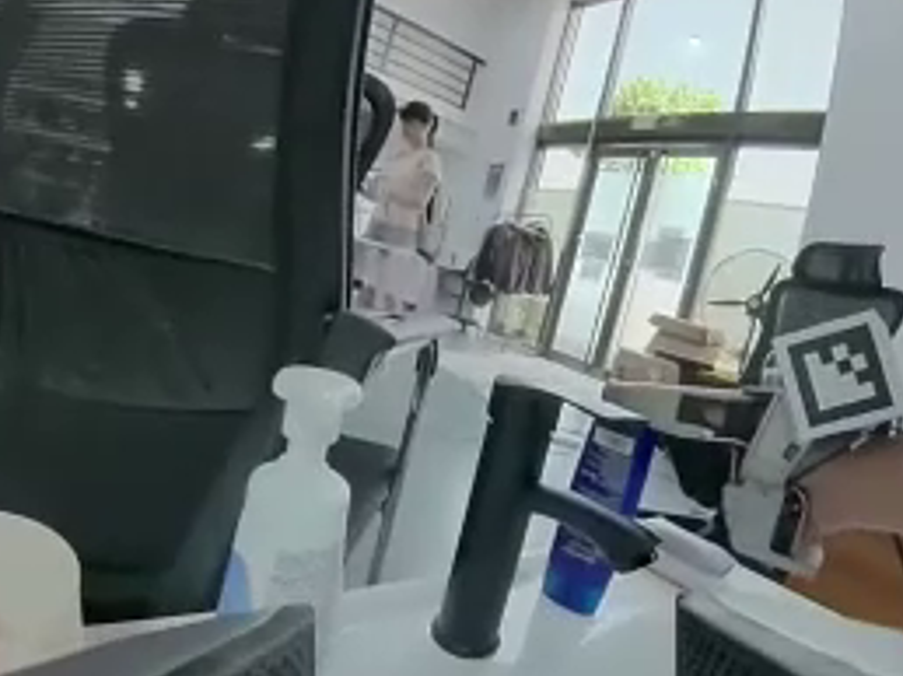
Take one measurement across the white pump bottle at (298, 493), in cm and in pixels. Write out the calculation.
Real size ≈ 4.5 cm
Opposite edges: (247, 488), (348, 498)
Size in pixels = sqrt((348 - 247)^2 + (498 - 488)^2) = 101 px
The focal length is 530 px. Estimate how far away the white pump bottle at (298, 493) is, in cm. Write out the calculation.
Depth = focal length * real size / size in pixels = 530 * 4.5 / 101 = 23.6 cm
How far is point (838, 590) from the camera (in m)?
1.072
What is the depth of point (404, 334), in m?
0.320
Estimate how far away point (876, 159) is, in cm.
307.1
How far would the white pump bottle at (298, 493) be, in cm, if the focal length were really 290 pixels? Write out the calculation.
Depth = focal length * real size / size in pixels = 290 * 4.5 / 101 = 12.9 cm
